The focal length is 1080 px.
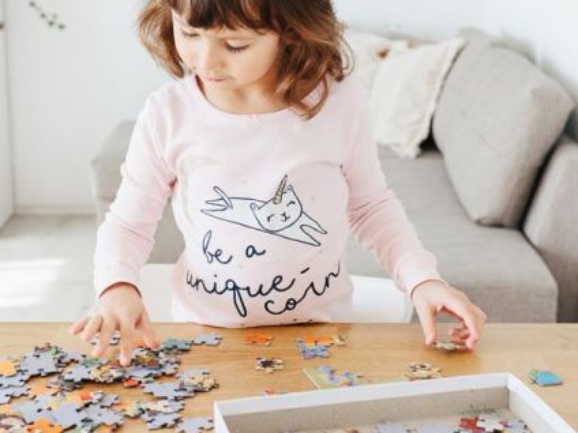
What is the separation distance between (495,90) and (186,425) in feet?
7.46

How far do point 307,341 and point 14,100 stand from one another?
11.7 feet

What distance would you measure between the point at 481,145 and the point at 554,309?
2.02 ft

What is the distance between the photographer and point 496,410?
1141mm

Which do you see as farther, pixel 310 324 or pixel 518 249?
pixel 518 249

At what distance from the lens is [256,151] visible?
4.83ft

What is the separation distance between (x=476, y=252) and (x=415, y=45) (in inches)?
61.0

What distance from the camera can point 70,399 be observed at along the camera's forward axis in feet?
3.81

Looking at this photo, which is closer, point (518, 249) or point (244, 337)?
point (244, 337)

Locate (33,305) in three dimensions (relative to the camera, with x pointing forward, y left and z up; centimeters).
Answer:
(364, 86, -30)

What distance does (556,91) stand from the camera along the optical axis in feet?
9.41

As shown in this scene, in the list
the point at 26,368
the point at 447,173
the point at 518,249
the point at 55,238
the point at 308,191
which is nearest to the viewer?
the point at 26,368

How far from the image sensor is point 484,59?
11.5 ft

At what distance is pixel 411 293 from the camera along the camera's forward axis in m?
1.41

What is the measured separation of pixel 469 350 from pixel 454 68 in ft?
8.42

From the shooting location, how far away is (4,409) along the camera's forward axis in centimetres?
114

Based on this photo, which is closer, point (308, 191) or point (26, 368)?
point (26, 368)

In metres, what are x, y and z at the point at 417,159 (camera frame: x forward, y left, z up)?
(3.76, -0.45, 0.20)

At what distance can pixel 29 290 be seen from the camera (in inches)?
149

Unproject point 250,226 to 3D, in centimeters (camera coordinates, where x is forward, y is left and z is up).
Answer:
(147, 5, -1)

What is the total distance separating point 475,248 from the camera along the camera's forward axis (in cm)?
283

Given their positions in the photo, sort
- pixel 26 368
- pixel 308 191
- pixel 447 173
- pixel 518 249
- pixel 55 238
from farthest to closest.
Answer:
pixel 55 238 → pixel 447 173 → pixel 518 249 → pixel 308 191 → pixel 26 368

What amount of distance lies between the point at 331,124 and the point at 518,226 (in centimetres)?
165
